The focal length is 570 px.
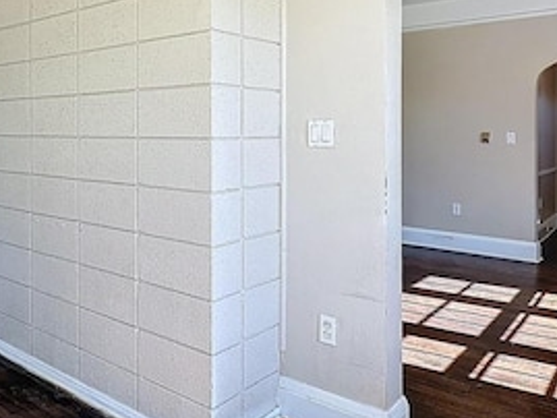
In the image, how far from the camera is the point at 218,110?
7.36ft

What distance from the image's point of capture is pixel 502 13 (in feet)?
19.9

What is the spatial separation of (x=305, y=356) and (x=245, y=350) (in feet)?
1.04

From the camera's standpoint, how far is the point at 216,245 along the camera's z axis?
2304 mm

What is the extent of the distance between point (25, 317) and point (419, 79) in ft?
16.7

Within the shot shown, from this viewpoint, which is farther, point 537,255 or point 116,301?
point 537,255

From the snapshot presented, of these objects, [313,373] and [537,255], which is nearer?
[313,373]

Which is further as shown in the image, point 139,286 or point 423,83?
point 423,83

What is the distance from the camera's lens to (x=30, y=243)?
9.83 feet

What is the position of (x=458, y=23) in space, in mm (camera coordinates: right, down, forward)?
(1791, -1966, 6356)

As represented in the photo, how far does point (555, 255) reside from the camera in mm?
6857

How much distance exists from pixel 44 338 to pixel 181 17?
185 cm

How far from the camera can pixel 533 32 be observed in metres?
6.07

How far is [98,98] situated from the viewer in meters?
2.57

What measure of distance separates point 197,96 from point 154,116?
260 mm

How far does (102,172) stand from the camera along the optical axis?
2.60 m

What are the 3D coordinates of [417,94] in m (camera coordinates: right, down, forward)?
(1.45, -1.32, 6.77)

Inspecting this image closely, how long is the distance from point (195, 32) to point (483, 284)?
3.99 metres

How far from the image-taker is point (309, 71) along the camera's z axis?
254 centimetres

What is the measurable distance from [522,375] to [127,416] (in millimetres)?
2135

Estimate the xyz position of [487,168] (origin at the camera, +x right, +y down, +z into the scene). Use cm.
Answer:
(201, -47, 651)
